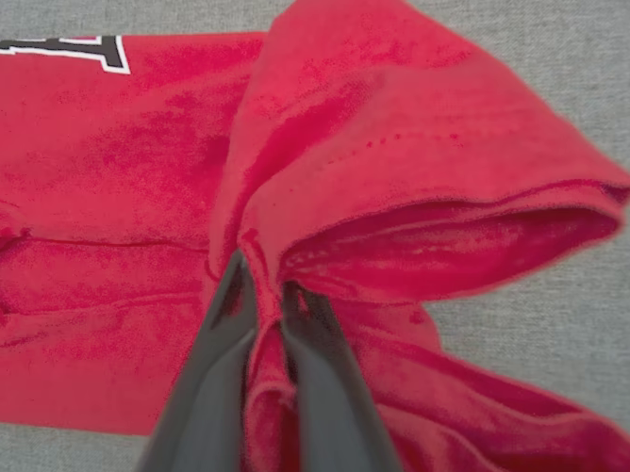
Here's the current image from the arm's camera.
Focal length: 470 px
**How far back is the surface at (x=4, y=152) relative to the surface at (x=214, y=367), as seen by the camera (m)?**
0.108 metres.

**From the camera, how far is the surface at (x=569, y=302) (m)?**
0.157 metres.

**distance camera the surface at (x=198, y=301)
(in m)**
0.171 metres.

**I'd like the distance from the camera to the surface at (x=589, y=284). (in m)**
0.157 metres.

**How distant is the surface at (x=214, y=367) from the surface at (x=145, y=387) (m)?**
0.116 metres.

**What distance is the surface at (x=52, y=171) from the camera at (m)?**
0.176 metres.

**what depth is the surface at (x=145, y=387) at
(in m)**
0.169 metres.

